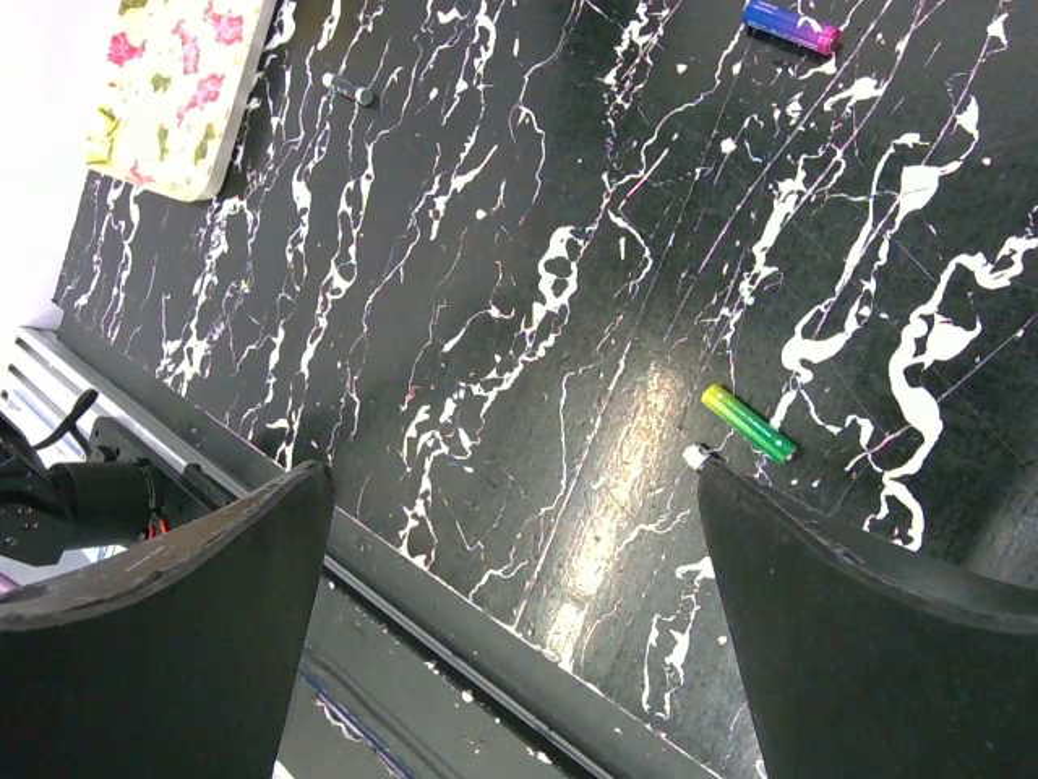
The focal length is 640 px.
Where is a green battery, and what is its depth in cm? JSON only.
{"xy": [719, 398], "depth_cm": 27.1}
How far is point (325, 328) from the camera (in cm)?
41.3
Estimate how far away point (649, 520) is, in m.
0.291
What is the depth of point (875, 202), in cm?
25.4
